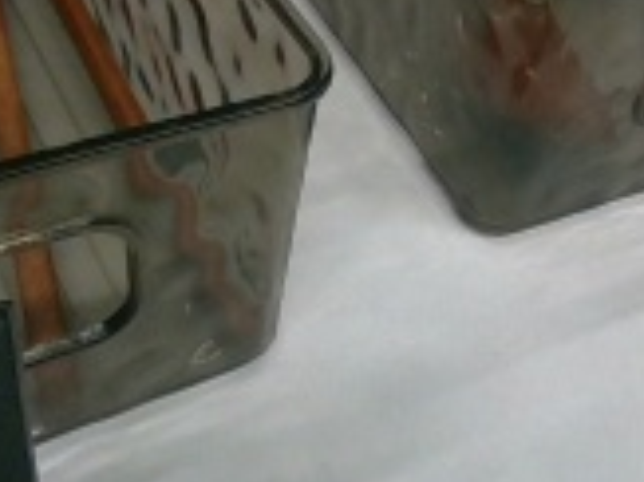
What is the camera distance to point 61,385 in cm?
15.8

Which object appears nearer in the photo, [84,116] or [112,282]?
[112,282]

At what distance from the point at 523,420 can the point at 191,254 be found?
88 millimetres

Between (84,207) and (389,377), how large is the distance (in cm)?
9.0

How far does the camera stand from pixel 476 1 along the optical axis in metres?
0.194

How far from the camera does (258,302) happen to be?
0.170 m

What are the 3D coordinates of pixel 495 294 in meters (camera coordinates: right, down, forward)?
(0.043, 0.013, 0.211)

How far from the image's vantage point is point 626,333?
0.208 metres

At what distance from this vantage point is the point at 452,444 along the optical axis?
183 millimetres

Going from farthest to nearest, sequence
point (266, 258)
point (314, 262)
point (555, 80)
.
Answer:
point (314, 262)
point (555, 80)
point (266, 258)

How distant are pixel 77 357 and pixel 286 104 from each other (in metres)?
0.061

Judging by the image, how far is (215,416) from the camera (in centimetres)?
18.0

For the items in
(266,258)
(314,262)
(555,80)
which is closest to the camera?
(266,258)

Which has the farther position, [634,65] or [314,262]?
[314,262]

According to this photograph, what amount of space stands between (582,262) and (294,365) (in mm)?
84

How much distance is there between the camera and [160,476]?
17.0 cm

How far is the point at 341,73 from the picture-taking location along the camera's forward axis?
25.6cm

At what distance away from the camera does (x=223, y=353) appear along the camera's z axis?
17.8cm

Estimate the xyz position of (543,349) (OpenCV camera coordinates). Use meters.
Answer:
(0.053, 0.026, 0.202)

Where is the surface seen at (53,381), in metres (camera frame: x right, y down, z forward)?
(-0.048, 0.025, 0.155)

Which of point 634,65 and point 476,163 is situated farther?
point 476,163

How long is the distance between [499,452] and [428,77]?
96mm

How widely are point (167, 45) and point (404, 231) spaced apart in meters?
0.073
